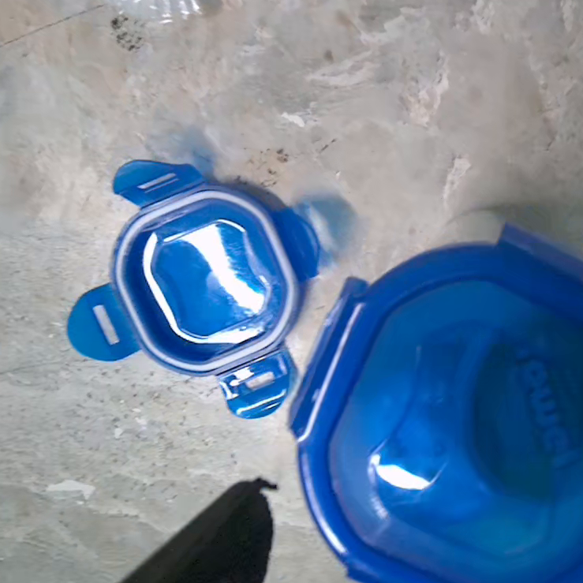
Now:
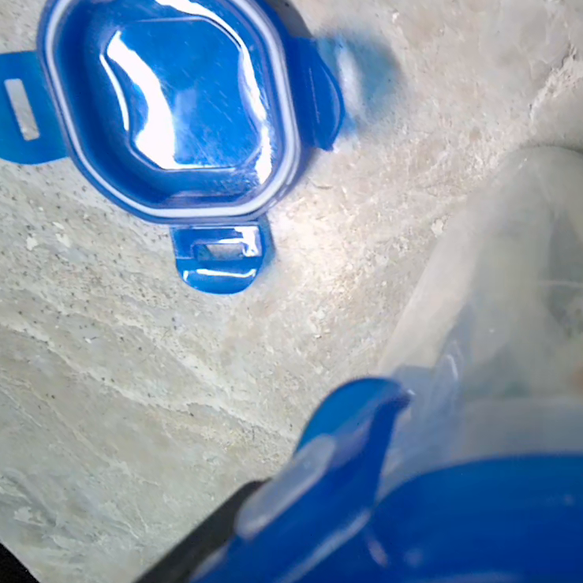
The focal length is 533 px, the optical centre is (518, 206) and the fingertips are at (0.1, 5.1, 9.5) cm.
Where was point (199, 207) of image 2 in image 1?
[236, 352]
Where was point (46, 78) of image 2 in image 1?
[119, 298]
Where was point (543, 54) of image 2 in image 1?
[438, 163]
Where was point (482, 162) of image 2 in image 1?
[422, 247]
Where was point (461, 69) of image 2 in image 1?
[390, 192]
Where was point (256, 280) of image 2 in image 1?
[287, 396]
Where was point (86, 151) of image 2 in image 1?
[152, 340]
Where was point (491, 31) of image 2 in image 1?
[401, 161]
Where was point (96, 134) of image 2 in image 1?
[156, 327]
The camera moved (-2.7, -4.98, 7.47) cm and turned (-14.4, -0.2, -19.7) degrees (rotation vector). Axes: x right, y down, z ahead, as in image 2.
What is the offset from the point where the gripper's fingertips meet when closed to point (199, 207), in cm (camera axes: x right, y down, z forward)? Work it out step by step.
Same point in image 1: (236, 352)
Lens distortion: small, but non-square pixels can throw off triangulation
Estimated depth ≈ 19.1 cm
Right of the camera = (x - centre x) × depth / focal length = (199 - 518) × 19.1 / 533 = -11.4 cm
Down from the camera = (y - centre y) × depth / focal length = (207 - 206) × 19.1 / 533 = 0.0 cm
Offset = (right, down, depth) - fingertips = (-11.4, 0.0, 19.1) - (0.1, 5.1, 9.5) = (-11.5, -5.1, 9.6) cm
Between the fingers? no
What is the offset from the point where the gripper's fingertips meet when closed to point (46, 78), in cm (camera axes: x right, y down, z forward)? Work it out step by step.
Same point in image 1: (119, 298)
Lens distortion: small
With the camera's turn undone = (119, 298) rotated by (14.4, 0.2, 19.7) degrees = (129, 24)
Parallax in x = 129 - 46 = 83 px
Pixels from centre = 129 - 518 = -389 px
Depth = (focal length × move right - pixels from centre × move ahead) / parallax = (533 × (-2.7) - (-389) × 7.47) / 83 = (-1439.1 - (-2905.83)) / 83 = 1466.73 / 83 = 17.7 cm
Right of the camera ≈ -15.8 cm
Down from the camera ≈ -4.0 cm
Offset = (right, down, depth) - fingertips = (-15.8, -4.0, 17.7) - (0.1, 5.1, 9.5) = (-15.9, -9.1, 8.2) cm
Between the fingers? no
